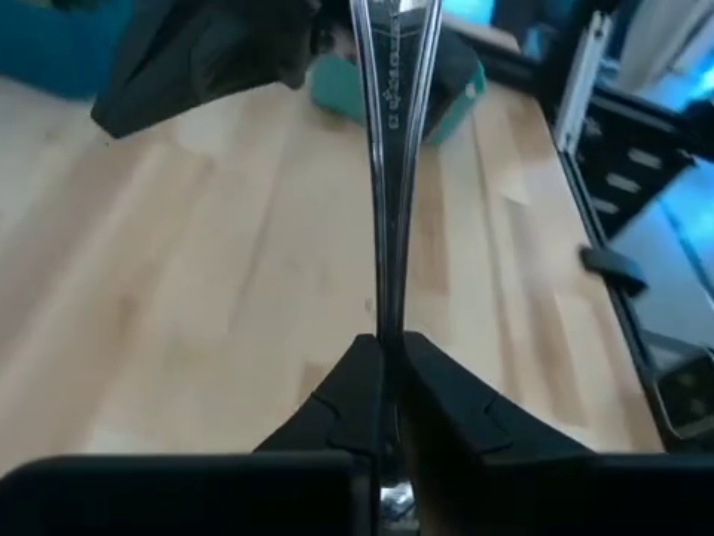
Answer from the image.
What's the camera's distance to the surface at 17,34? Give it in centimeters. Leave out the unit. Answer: 30.3
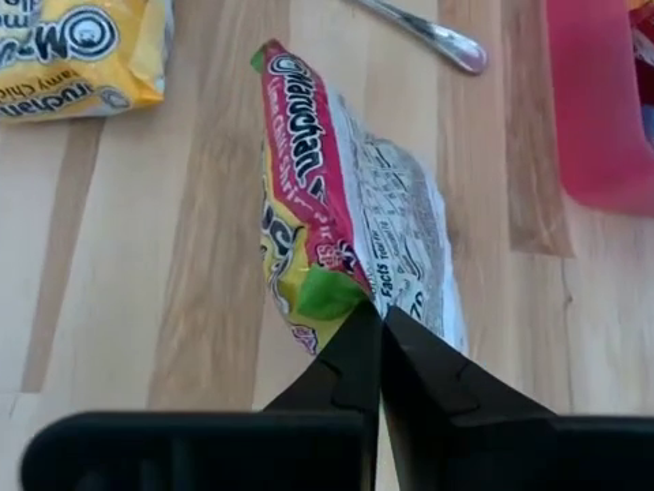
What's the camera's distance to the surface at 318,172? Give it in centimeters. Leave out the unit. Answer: 11.0
